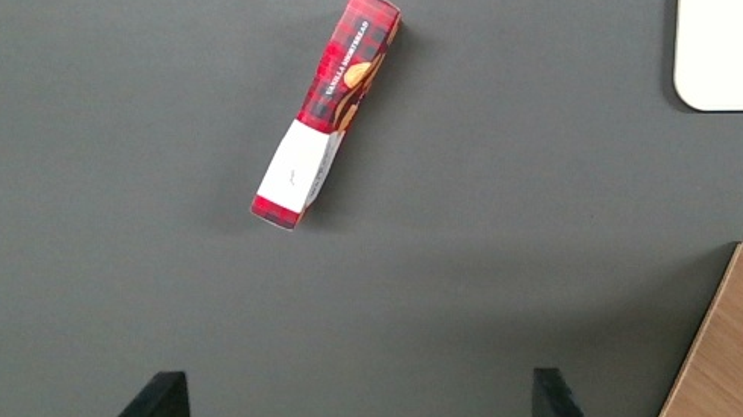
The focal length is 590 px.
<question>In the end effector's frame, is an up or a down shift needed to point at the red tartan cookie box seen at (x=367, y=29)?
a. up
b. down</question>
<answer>a. up</answer>
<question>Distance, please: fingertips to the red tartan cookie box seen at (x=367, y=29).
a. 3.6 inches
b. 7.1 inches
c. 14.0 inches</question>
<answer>c. 14.0 inches</answer>
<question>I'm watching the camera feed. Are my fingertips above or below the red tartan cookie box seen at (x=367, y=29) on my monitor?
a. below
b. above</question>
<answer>a. below</answer>
